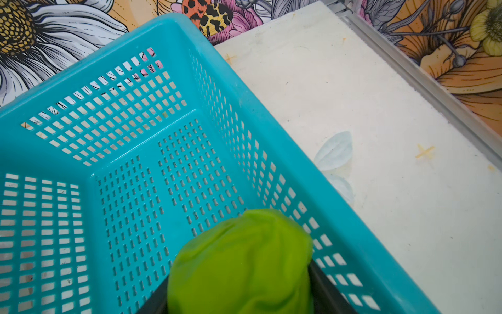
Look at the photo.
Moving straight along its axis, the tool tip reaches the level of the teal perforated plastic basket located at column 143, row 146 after 18 cm.
